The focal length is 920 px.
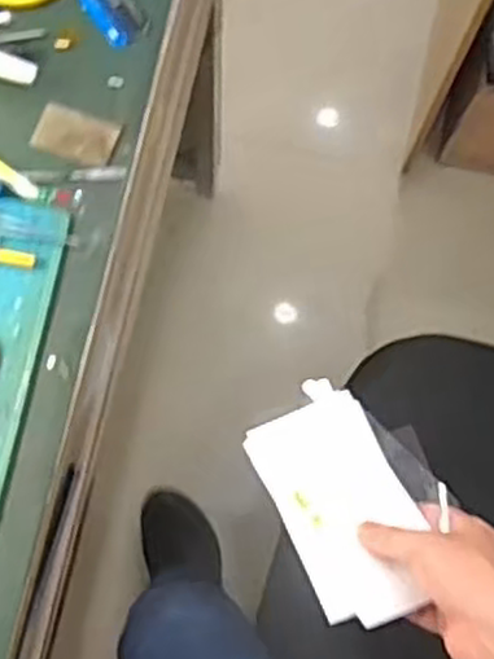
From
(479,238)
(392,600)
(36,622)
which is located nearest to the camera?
(392,600)

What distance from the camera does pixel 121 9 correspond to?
708 millimetres

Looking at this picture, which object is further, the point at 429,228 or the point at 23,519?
the point at 429,228

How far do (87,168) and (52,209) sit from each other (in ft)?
0.13

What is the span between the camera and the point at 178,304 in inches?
60.57

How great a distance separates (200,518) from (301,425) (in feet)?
2.26

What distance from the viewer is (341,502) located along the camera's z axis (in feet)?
2.08

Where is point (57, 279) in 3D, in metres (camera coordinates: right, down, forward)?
(-0.135, -0.036, 0.654)

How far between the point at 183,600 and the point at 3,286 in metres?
0.35

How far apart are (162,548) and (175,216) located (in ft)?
1.76

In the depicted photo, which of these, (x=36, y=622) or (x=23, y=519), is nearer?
(x=23, y=519)

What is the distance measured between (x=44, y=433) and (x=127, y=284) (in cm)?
21.9

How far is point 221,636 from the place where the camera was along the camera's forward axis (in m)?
0.78

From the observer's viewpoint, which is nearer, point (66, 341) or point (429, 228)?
point (66, 341)

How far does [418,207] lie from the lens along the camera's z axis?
1.49 m

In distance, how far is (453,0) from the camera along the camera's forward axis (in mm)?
1494

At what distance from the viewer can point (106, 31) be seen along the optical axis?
27.76 inches

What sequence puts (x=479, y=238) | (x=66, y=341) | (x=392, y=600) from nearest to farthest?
(x=392, y=600) < (x=66, y=341) < (x=479, y=238)

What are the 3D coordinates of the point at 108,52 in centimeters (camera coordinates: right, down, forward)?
(-10.6, -21.2, 69.9)

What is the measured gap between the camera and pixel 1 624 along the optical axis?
606 mm

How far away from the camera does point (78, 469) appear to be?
2.525 feet

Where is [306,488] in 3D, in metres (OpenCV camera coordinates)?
(0.042, 0.111, 0.643)

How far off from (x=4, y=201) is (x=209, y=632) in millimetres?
399
